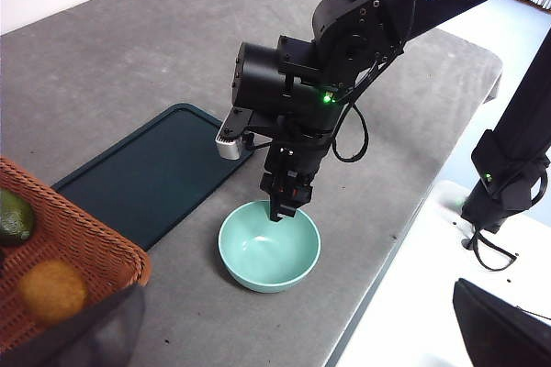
Input: left or right of the gripper, the yellow-brown fruit at (52, 291)?
Output: left
Input: Project the fingertip-to-yellow-brown fruit at (52, 291) vector onto the approach axis: how long is it? Give it in cm.
Output: 25.2 centimetres
